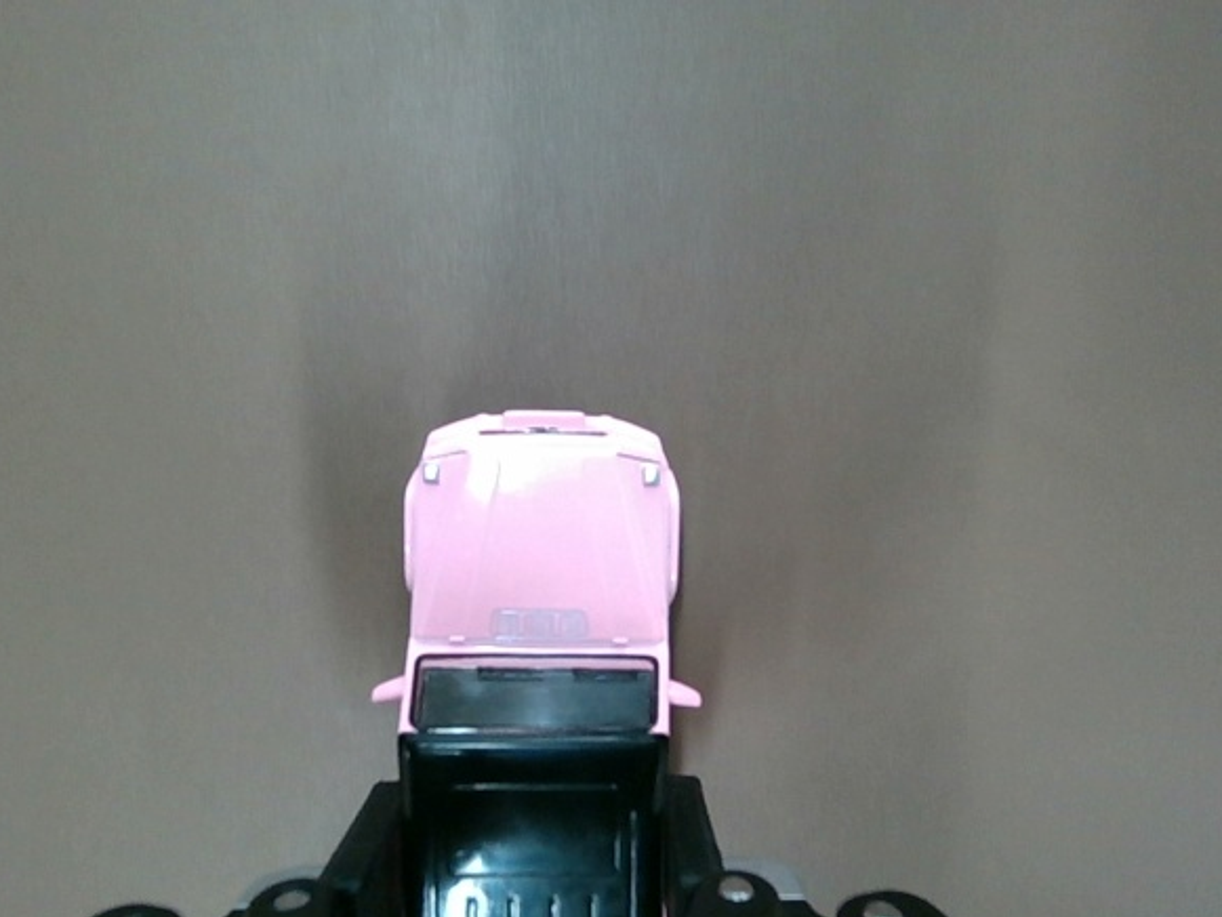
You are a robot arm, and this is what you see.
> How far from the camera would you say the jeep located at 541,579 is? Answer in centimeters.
It's roughly 14.4 cm from the lens.
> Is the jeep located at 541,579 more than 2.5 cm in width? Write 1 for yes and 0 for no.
1
